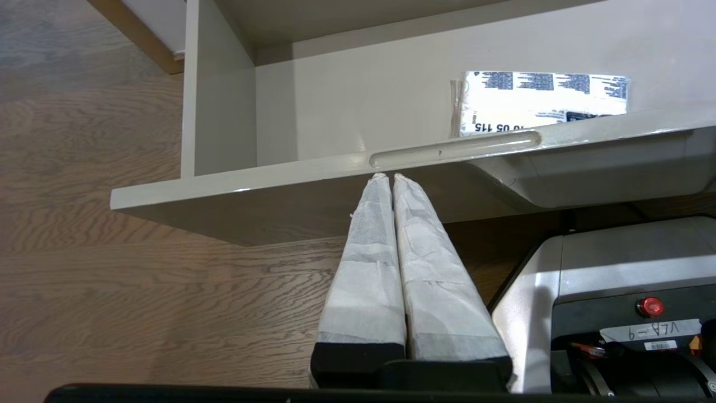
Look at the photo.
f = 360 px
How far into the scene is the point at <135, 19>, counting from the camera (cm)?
91.1 cm, roughly.
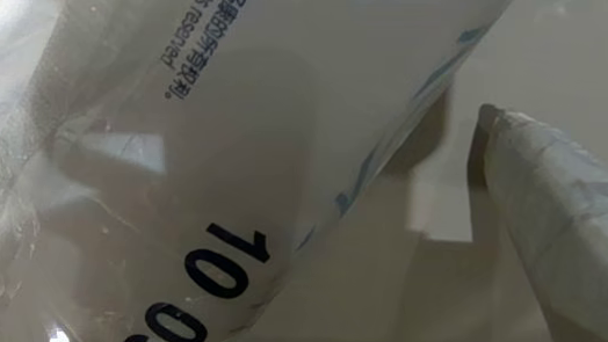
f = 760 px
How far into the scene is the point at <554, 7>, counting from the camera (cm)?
13.8 cm, roughly.
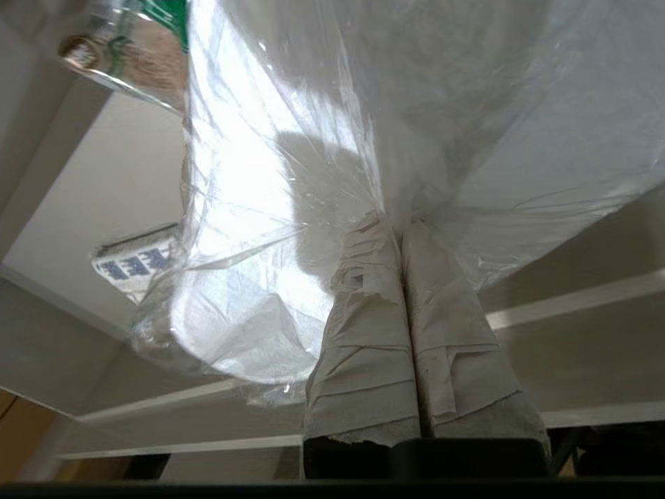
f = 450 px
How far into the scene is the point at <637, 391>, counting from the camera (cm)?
18.7 cm, roughly.
